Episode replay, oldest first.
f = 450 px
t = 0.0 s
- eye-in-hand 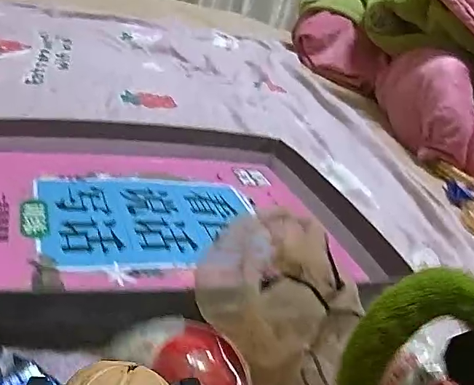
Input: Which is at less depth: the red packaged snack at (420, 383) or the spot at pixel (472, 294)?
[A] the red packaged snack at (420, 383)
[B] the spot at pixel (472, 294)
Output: B
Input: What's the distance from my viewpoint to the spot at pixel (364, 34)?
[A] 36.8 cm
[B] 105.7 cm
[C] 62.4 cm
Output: B
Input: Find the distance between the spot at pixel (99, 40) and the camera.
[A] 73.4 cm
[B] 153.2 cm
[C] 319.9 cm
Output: A
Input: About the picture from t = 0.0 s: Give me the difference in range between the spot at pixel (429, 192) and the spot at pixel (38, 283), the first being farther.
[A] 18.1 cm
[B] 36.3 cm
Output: B
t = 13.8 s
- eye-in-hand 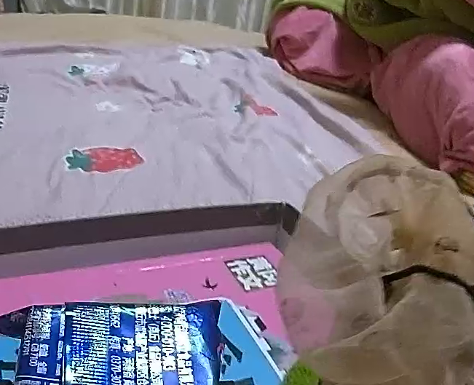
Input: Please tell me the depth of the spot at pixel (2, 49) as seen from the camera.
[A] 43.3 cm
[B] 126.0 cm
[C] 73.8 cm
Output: C
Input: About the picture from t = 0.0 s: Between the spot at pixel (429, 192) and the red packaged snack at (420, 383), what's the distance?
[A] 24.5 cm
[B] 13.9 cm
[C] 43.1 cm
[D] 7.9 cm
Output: C
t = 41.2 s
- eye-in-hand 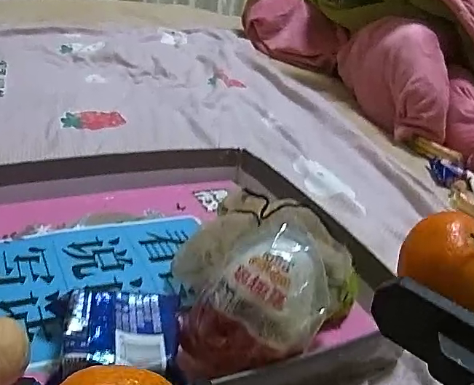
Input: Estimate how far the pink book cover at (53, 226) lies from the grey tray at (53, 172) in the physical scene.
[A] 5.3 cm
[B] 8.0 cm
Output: A
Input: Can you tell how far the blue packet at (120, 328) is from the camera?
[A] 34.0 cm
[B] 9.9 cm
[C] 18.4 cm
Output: C
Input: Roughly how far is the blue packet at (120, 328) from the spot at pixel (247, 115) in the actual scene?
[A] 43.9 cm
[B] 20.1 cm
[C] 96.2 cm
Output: A
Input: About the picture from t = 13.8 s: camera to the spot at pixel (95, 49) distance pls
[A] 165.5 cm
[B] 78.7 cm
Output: B
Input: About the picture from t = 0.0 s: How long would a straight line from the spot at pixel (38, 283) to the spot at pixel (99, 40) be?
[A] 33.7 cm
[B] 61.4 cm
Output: B
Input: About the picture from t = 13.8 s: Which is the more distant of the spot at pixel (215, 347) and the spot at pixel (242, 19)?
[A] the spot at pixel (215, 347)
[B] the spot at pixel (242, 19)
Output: B
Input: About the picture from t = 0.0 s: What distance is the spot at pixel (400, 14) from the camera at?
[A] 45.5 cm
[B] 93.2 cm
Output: B
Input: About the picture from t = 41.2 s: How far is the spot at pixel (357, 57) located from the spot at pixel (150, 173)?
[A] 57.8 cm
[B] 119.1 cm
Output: A
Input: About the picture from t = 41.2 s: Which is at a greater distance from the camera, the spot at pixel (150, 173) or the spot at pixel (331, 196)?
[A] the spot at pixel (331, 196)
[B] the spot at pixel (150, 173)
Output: A
